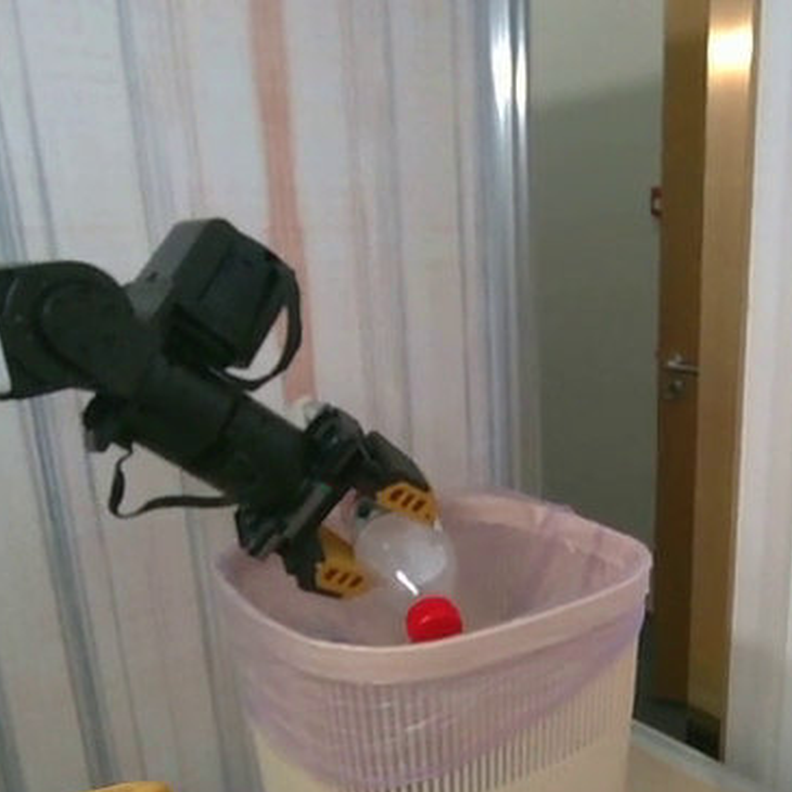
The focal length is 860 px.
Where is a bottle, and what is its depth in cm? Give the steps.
Location: (409, 554)
Edge pixels: (377, 595), (453, 552)
Apparent size = sqrt((453 - 377)^2 + (595 - 552)^2) = 87 px
Real size ≈ 5.6 cm
Depth = focal length * real size / apparent size = 860 * 5.6 / 87 = 55.4 cm
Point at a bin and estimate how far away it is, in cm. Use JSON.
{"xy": [441, 775], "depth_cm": 45.9}
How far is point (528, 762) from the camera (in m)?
0.489
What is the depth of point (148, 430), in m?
0.445
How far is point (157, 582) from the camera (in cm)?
75.6
